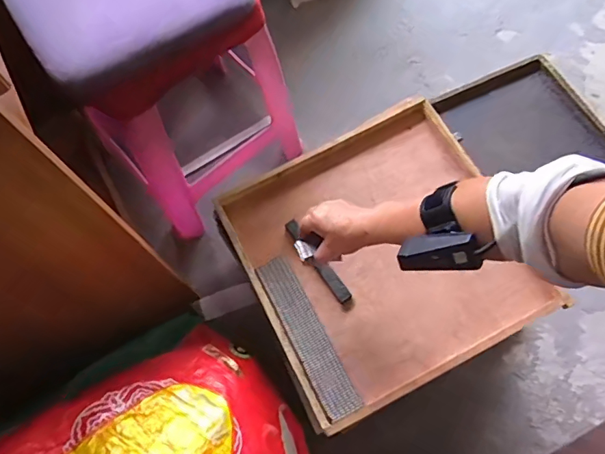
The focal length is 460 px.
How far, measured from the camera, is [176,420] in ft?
1.95

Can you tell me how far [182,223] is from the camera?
930 millimetres

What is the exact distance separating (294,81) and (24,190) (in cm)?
76.5

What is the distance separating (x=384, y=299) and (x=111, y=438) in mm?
415

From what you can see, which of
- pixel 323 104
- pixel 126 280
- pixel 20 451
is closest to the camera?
pixel 20 451

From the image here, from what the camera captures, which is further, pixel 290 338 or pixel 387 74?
pixel 387 74

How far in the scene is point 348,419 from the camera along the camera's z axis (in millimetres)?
622

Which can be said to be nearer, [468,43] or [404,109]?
[404,109]

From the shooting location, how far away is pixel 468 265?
0.40m

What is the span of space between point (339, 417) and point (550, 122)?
84.5 cm

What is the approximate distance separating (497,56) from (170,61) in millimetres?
910

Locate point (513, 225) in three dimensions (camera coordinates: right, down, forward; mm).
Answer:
(171, -1, 369)

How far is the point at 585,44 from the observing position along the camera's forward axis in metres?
1.14

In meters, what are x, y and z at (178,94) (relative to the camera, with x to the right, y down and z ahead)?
(-0.294, -0.315, 1.081)

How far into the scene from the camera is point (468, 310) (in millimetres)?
683

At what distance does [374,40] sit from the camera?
117.9 centimetres

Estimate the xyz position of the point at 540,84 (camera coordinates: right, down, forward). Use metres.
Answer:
(0.569, -0.341, 1.092)

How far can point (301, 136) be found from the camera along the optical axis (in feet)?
3.40

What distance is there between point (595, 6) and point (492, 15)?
11.10 inches

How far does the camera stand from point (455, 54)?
116.7cm

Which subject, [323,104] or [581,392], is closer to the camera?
[581,392]

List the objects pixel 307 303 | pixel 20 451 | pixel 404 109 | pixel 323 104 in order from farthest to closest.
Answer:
1. pixel 323 104
2. pixel 404 109
3. pixel 307 303
4. pixel 20 451

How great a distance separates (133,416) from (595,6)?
55.66 inches
